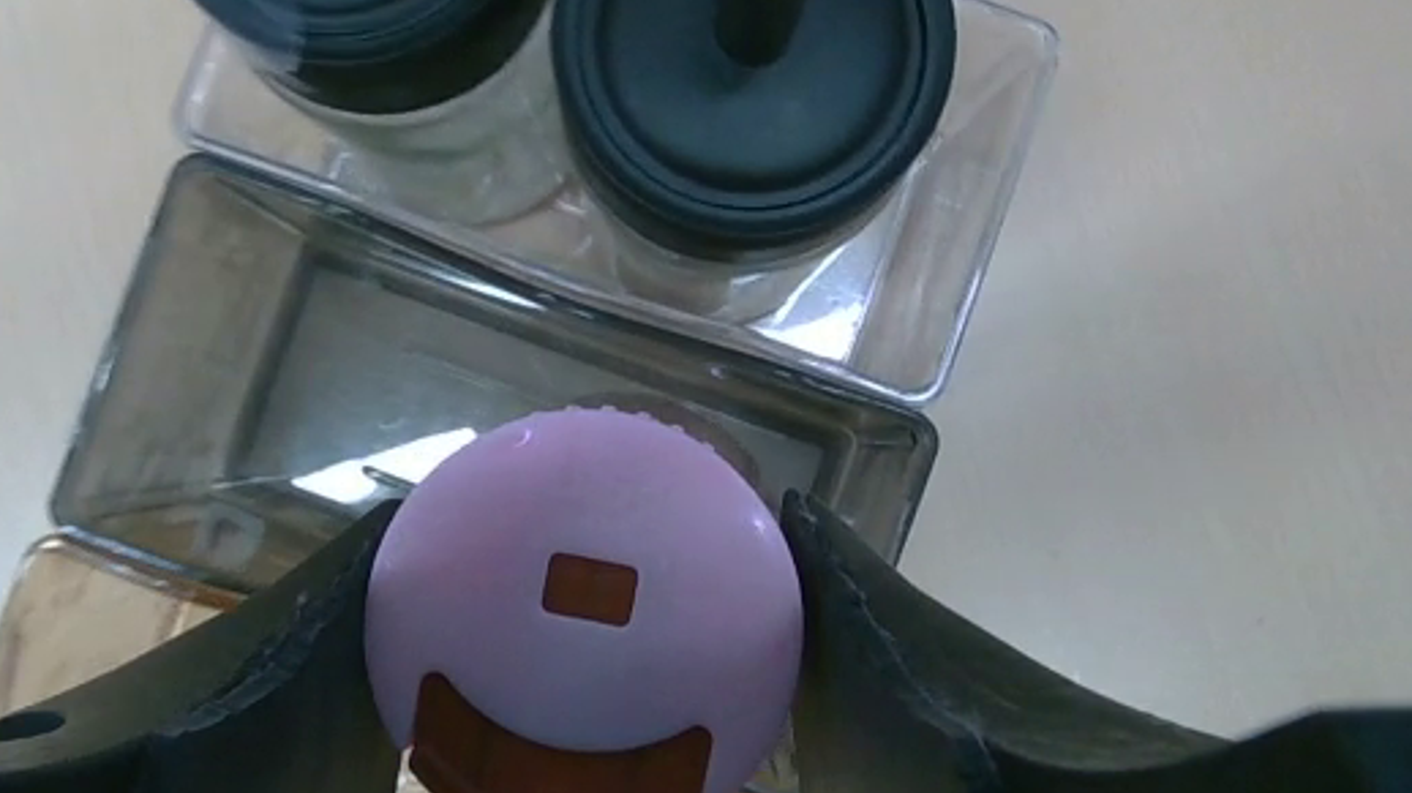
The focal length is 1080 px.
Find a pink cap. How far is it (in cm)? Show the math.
Position in the image: (587, 609)
Opposite edges: (366, 629), (800, 629)
Span in pixels = 800 - 366 = 434 px
Physical span ≈ 4.7 cm
Distance = focal length · physical span / span in pixels = 1080 · 4.7 / 434 = 11.7 cm
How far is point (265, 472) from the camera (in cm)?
27.2
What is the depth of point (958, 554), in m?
0.269
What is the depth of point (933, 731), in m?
0.072
